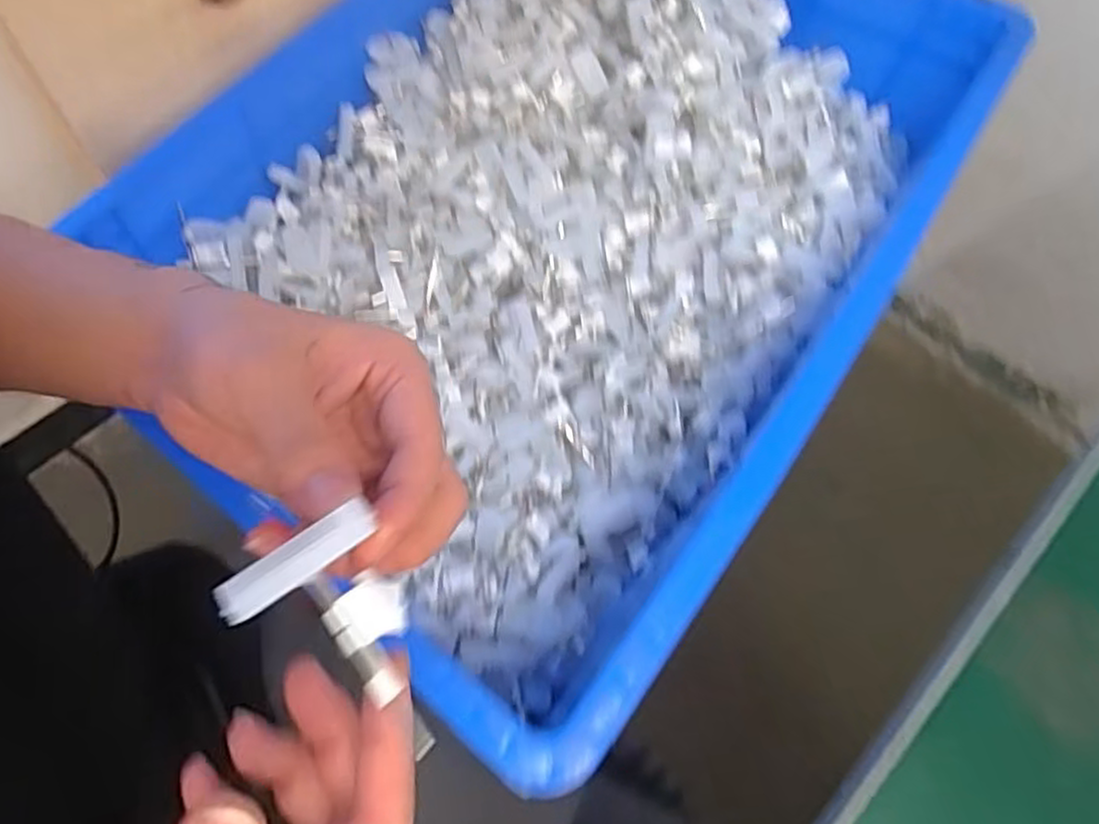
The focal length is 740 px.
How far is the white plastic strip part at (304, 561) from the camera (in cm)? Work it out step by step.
Edge pixels: (219, 613), (373, 514)
True size: about 4.7 cm
Size in the image = sqrt((373 - 219)^2 + (613 - 514)^2) = 183 px
Depth = focal length * true size / size in the image = 740 * 4.7 / 183 = 19.0 cm
